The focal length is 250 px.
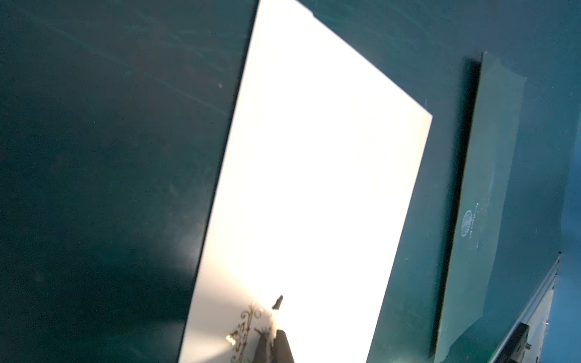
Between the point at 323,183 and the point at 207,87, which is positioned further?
the point at 323,183

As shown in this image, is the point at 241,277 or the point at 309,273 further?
the point at 309,273

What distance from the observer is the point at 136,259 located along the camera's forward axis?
66 millimetres

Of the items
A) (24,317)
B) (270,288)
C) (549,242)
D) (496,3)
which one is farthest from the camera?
(549,242)

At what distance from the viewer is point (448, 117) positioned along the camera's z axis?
0.525 feet

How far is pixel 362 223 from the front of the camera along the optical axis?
0.408 feet

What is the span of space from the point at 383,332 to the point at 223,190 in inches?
5.46

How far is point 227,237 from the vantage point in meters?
0.08

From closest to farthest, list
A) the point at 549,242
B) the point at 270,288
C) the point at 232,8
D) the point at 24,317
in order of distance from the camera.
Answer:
the point at 24,317 → the point at 232,8 → the point at 270,288 → the point at 549,242

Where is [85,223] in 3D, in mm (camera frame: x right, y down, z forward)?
(-52, 10, 58)

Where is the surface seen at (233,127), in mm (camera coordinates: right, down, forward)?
(-18, -16, 78)

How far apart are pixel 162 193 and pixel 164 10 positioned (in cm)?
4.5

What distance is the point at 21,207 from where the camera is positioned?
51 mm

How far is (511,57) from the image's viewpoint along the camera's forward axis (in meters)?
0.20

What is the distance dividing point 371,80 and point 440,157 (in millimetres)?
79

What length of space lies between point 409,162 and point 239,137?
103 mm

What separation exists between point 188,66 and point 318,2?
53 mm

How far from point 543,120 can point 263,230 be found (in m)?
0.34

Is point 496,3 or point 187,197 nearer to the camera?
point 187,197

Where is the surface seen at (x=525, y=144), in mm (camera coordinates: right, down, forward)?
(226, -33, 256)

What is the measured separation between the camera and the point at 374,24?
0.11m

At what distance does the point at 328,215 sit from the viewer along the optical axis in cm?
10.9

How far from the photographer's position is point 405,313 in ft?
0.55
